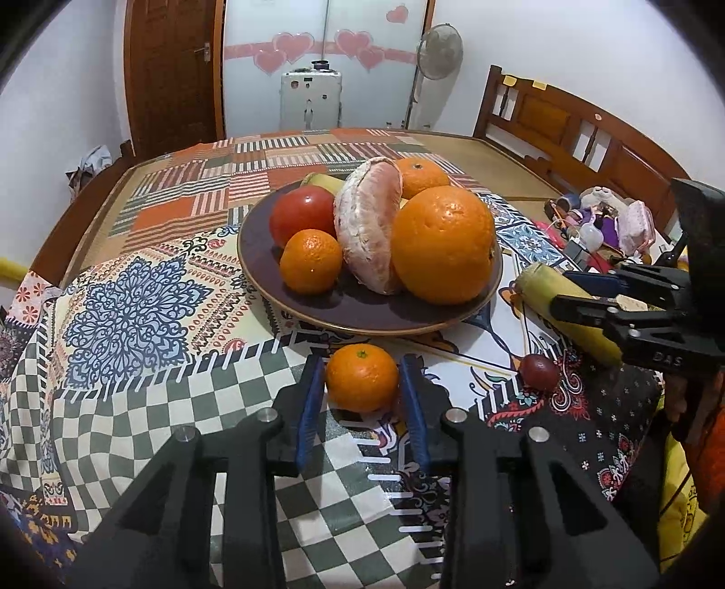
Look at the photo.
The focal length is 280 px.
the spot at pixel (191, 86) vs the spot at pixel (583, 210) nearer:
The spot at pixel (583, 210)
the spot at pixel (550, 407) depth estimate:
13.0 centimeters
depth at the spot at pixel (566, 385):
14.0 centimeters
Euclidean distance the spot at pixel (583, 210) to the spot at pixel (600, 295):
93.2 centimeters
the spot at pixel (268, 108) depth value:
155.3 centimeters
